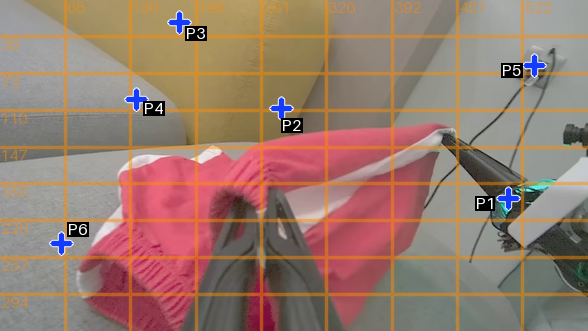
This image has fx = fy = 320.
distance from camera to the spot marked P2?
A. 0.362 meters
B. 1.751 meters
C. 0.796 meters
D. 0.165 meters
C

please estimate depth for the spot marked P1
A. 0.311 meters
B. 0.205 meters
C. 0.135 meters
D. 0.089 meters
A

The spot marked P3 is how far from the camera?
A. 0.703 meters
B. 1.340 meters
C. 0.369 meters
A

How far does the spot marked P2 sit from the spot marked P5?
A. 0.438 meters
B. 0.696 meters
B

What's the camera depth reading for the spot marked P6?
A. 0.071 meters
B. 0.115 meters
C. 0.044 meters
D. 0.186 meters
D

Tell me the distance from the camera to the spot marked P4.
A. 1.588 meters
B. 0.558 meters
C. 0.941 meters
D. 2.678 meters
B

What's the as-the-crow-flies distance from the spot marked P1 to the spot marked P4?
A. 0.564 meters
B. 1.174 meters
A

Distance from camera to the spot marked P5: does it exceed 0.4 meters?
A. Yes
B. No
A

